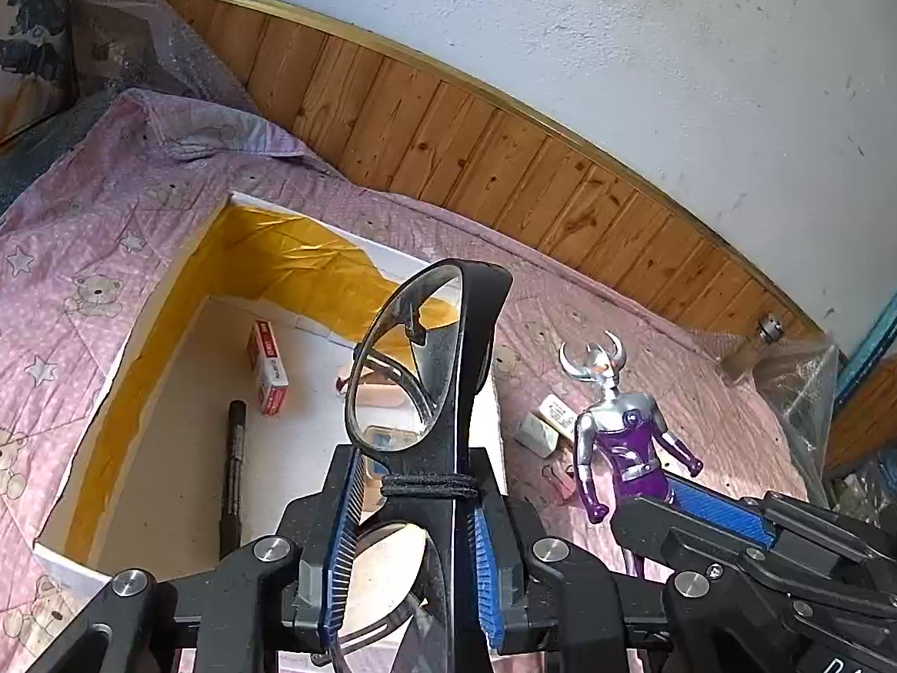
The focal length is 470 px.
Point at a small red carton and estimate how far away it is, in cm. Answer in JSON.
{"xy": [268, 377], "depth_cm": 35.1}
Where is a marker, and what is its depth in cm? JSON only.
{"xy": [235, 470], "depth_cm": 31.1}
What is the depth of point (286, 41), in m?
0.583
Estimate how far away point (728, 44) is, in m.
0.523
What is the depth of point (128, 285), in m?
0.392
